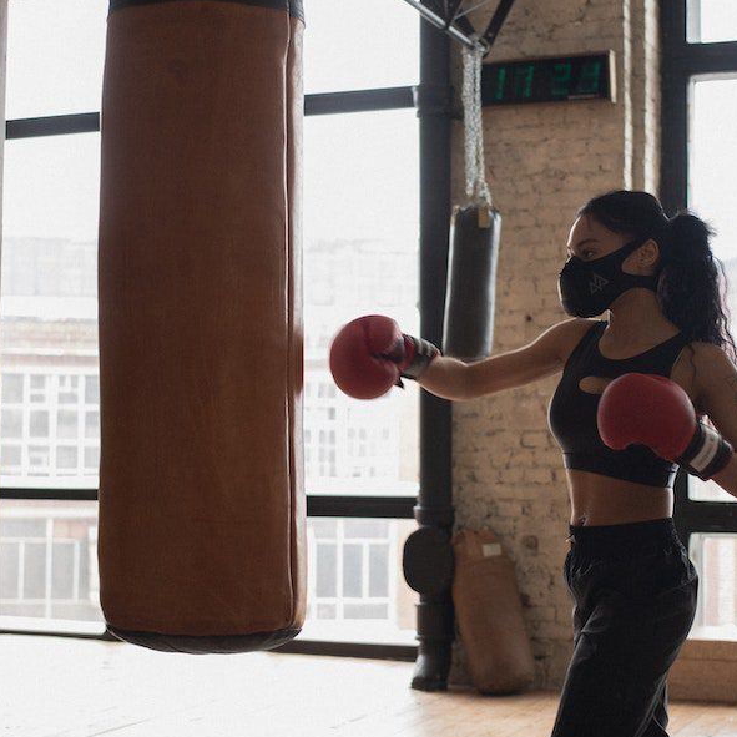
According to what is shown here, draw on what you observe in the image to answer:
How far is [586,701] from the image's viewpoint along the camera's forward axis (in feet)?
7.13

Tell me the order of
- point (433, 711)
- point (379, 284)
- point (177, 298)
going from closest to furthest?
point (177, 298) < point (433, 711) < point (379, 284)

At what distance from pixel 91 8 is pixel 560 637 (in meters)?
3.94

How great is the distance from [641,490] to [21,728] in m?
3.09

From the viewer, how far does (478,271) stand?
5.05 metres

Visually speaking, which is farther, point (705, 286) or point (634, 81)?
point (634, 81)

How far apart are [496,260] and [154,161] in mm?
3292

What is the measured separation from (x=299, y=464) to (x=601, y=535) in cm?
53

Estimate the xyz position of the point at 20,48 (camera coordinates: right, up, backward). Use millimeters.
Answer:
(-1826, 1683, -7100)

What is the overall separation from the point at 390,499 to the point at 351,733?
5.57 feet

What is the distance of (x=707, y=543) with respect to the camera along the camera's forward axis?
5804 mm

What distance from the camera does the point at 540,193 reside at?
18.6 ft

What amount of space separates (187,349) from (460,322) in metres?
2.93

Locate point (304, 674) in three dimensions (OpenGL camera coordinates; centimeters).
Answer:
(-27, -131, -580)

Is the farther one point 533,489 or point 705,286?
point 533,489

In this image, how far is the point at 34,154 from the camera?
7072 millimetres

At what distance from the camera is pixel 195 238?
7.16ft

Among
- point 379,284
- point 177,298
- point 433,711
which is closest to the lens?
point 177,298

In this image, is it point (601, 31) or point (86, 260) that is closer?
point (601, 31)

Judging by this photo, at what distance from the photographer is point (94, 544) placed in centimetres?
708

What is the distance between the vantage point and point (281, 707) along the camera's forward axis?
5089mm

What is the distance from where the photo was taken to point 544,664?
560cm

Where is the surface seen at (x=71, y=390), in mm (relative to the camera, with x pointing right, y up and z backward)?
(-1534, -116, -7004)
